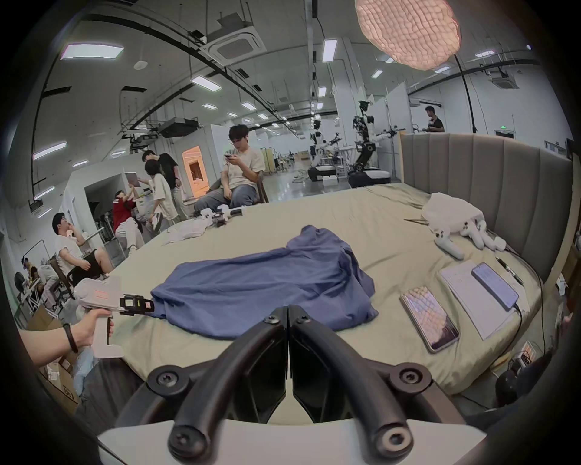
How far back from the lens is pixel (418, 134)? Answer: 70.3 centimeters.
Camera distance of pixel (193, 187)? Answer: 680.2 centimeters.
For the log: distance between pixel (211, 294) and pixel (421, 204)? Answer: 92.1 centimeters.
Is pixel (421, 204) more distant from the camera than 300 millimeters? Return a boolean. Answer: True
